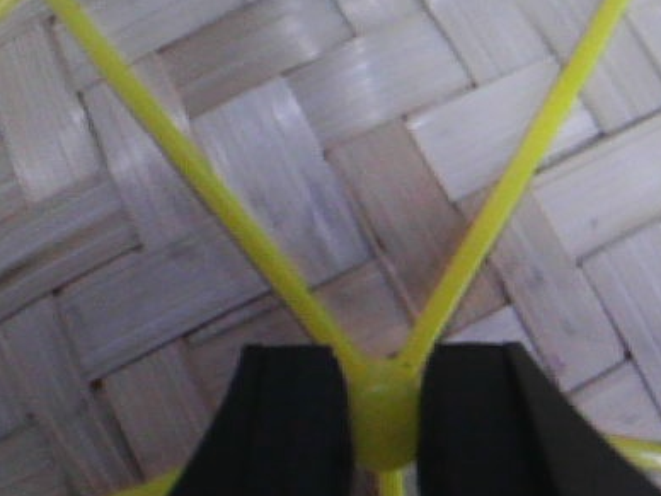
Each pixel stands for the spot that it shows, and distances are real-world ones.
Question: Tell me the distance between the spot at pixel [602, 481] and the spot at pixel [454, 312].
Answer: 5.2 cm

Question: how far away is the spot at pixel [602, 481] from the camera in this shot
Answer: 8.0 cm

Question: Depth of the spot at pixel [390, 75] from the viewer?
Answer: 13.7 cm

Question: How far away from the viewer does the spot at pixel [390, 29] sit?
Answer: 13.9 cm

